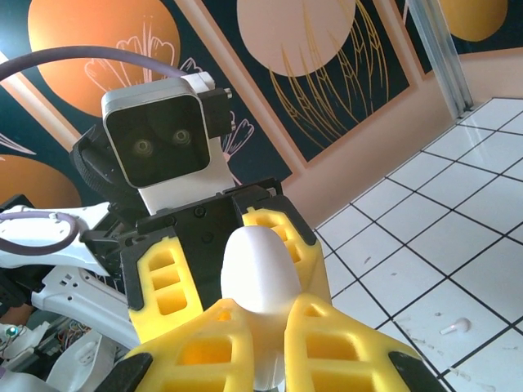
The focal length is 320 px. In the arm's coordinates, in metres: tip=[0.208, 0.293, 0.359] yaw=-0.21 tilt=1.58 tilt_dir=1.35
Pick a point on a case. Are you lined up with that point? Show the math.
Case: at (257, 265)
Spot straight below the gripper: (268, 318)
Gap right in the image ≈ 0.006 m, ignoring height (the point only appears left of the landing spot because of the viewpoint)
Gap up in the image ≈ 0.005 m
Image right, in the arm's axes = (cos(yaw), sin(yaw)) = (cos(-0.21), sin(-0.21)) = (0.978, -0.208)
Image up, in the arm's axes = (-sin(yaw), cos(yaw)) = (0.208, 0.978)
Move = gap right × image right + gap up × image up = 0.006 × (0.978, -0.208) + 0.005 × (0.208, 0.978) = (0.007, 0.004) m
New position = tip + move = (0.208, 0.293) + (0.007, 0.004) = (0.215, 0.297) m
Length of the move = √(0.007² + 0.004²) = 0.008 m
Lined up (within 0.02 m)? 0.008 < 0.02, so yes
